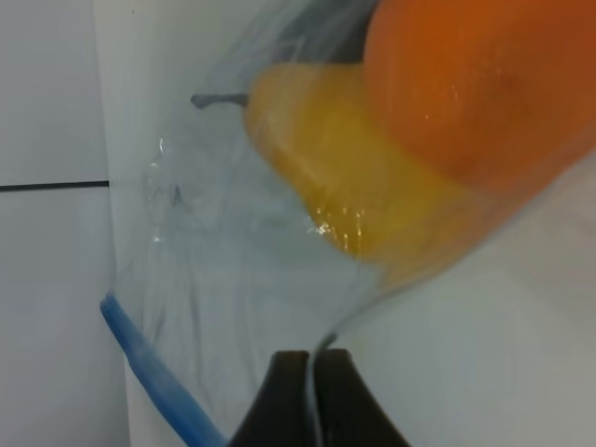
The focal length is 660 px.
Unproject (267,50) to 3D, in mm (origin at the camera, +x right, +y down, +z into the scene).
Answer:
(-18, -102, 391)

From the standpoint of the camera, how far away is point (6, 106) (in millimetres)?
682

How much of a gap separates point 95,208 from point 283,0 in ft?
1.423

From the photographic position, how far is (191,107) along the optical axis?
1.641 feet

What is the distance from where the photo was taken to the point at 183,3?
49.9cm

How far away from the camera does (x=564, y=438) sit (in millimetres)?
234

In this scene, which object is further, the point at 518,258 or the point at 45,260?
the point at 45,260

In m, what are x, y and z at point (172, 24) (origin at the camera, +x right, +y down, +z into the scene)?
(-0.098, -0.155, 0.522)

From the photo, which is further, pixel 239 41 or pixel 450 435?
pixel 239 41

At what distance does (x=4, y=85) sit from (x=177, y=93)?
0.260 metres

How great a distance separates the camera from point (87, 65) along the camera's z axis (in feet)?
2.356

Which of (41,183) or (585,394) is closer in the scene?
(585,394)

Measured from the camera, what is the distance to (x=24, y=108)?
27.17 inches

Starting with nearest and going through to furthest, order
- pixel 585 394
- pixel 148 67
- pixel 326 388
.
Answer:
pixel 326 388 → pixel 585 394 → pixel 148 67

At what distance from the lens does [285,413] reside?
3.65 inches

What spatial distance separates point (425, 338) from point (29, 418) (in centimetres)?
56.8

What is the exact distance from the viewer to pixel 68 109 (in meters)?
0.712

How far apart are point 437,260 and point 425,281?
0.014 m

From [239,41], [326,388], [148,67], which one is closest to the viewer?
[326,388]

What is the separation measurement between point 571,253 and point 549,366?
42mm

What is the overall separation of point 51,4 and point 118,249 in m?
0.264

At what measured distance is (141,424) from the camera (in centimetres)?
69.8

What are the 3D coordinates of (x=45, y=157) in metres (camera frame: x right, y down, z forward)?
(-0.267, -0.069, 0.705)
